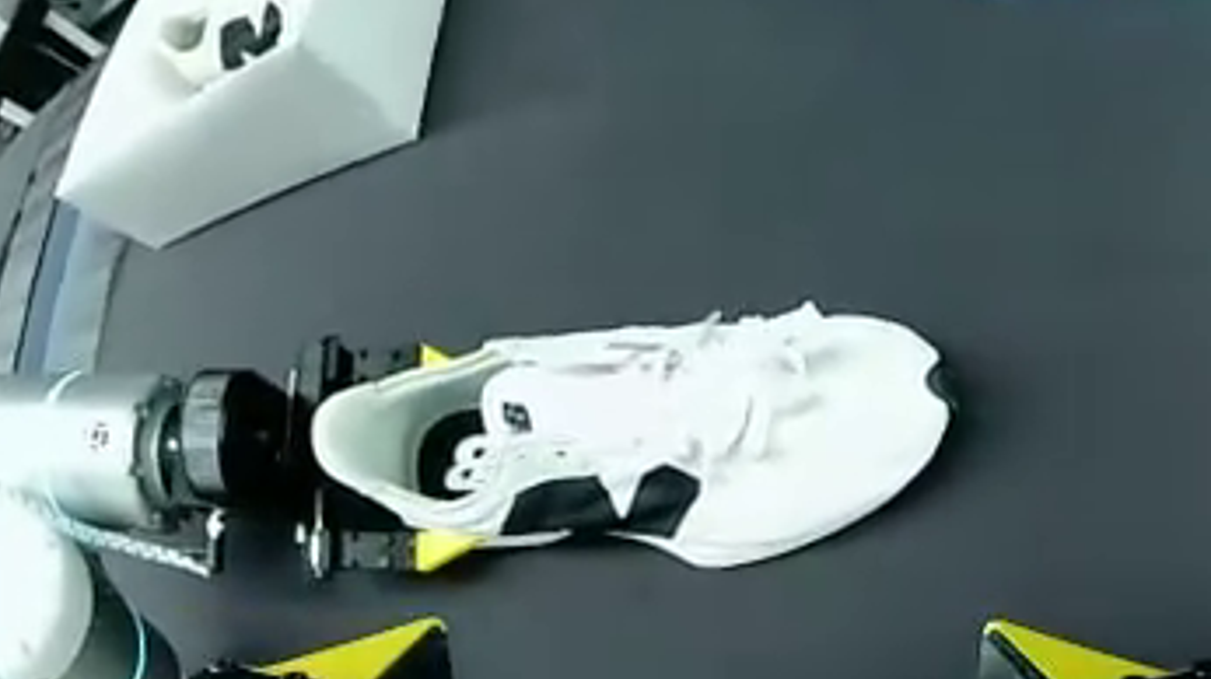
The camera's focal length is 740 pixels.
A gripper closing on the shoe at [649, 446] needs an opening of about 0.098 metres.
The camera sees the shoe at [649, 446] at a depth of 0.299 metres.
